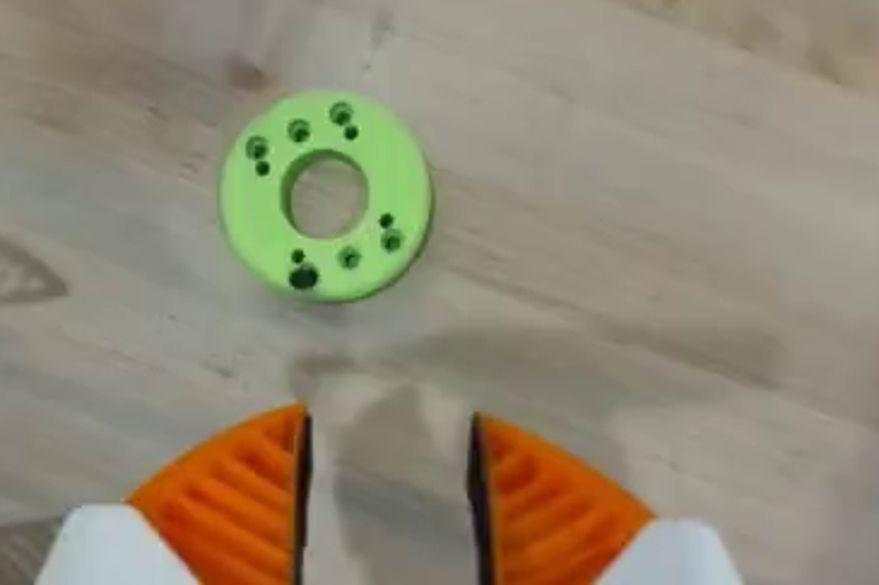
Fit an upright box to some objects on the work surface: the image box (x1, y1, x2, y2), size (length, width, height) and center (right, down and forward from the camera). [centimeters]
lime green plastic ring: [219, 91, 433, 303]; [8.7, 8.6, 2.4]; [-4.9, -4.0, 38.4] cm

